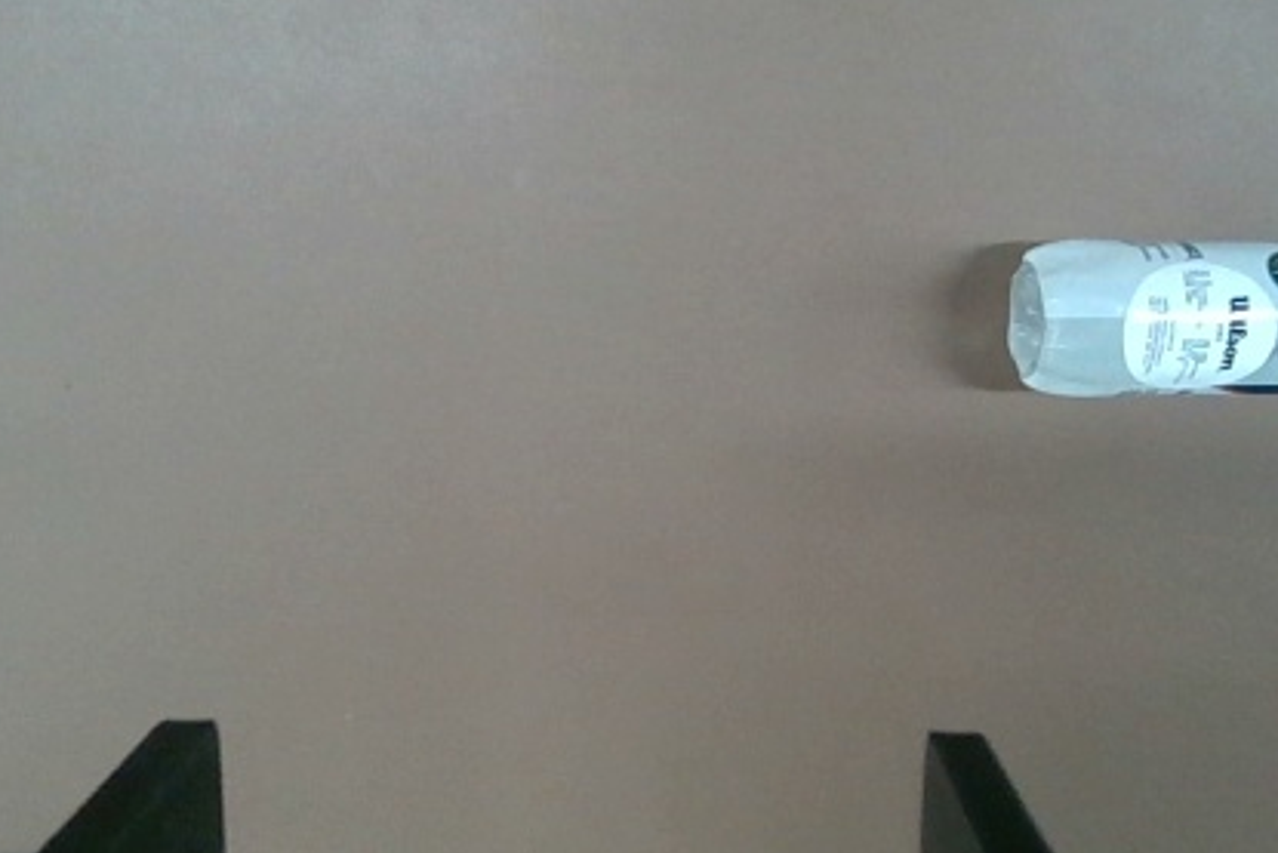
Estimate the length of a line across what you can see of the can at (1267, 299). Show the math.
Actual size ≈ 6.8 cm
Opposite edges: (1267, 244), (1267, 392)
Apparent size = 392 - 244 = 148 px
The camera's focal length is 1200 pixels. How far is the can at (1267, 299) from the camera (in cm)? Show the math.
Depth = focal length · actual size / apparent size = 1200 · 6.8 / 148 = 55.1 cm
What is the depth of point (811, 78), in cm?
59.3
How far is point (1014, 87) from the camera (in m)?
0.592
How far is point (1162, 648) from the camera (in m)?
0.643
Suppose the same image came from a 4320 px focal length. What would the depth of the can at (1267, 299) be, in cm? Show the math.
Depth = focal length · actual size / apparent size = 4320 · 6.8 / 148 = 198.5 cm
